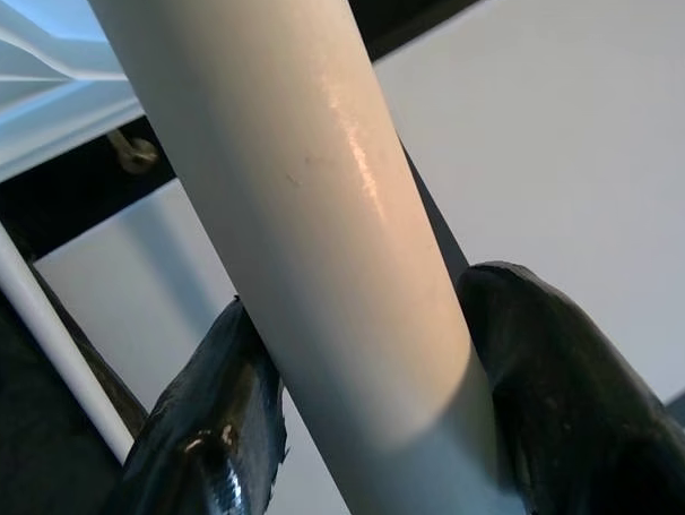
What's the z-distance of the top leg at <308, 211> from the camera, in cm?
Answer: 6.1 centimetres
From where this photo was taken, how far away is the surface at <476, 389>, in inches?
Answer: 2.8 inches
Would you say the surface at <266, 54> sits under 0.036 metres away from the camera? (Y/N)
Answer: N
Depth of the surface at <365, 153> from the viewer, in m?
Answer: 0.062 metres
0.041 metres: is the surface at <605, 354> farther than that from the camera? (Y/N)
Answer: Y
